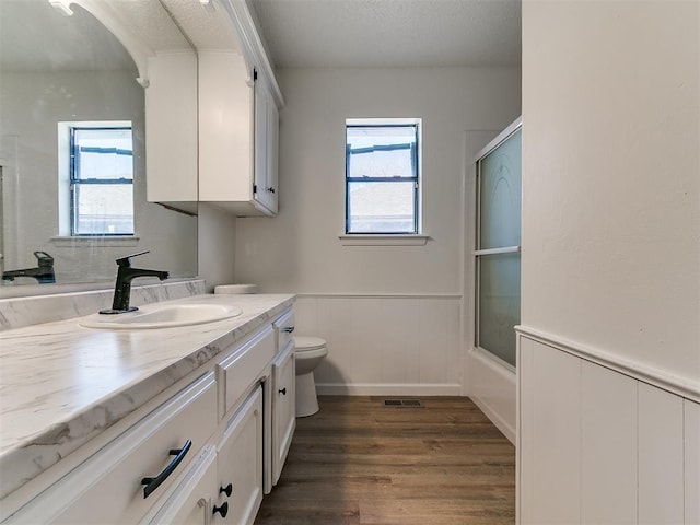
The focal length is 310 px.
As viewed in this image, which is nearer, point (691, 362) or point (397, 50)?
point (691, 362)

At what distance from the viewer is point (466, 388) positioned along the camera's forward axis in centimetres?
228

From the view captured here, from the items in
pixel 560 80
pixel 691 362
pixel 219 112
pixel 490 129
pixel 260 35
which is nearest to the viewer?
pixel 691 362

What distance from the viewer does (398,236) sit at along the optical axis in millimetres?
2322

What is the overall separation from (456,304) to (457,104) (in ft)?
5.01

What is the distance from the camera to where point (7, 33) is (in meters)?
0.78

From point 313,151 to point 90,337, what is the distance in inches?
77.8

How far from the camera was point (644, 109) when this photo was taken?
24.0 inches

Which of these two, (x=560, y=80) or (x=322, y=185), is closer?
(x=560, y=80)

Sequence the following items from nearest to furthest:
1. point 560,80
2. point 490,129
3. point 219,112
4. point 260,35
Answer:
1. point 560,80
2. point 219,112
3. point 260,35
4. point 490,129

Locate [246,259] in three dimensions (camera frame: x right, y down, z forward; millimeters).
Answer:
(-792, -21, 2348)

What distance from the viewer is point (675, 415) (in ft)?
1.80

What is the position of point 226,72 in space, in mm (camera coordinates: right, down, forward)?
(-666, -1027, 1658)

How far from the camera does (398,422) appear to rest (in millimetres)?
1895

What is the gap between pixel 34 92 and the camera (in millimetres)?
839

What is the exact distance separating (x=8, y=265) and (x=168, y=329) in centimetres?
45

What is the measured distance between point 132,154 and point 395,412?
2.01m

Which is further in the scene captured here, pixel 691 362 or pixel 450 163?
pixel 450 163

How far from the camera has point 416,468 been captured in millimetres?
1465

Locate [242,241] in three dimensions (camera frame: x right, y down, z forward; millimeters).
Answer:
(-824, -163, 2344)

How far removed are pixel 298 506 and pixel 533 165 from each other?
60.8 inches

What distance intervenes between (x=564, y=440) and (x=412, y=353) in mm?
1532

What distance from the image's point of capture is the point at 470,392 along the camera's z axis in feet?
7.39
